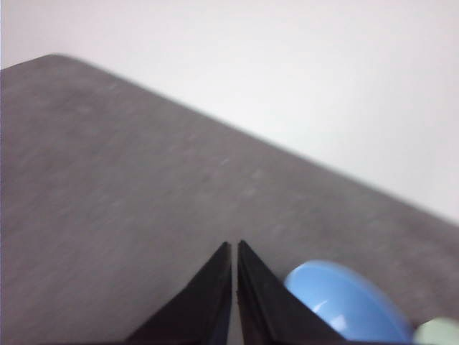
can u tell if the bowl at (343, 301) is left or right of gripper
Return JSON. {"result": "right"}
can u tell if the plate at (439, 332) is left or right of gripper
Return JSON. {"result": "right"}
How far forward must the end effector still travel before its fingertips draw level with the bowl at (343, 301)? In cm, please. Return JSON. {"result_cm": 17.0}
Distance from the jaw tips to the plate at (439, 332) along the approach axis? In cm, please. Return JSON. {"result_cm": 20.0}
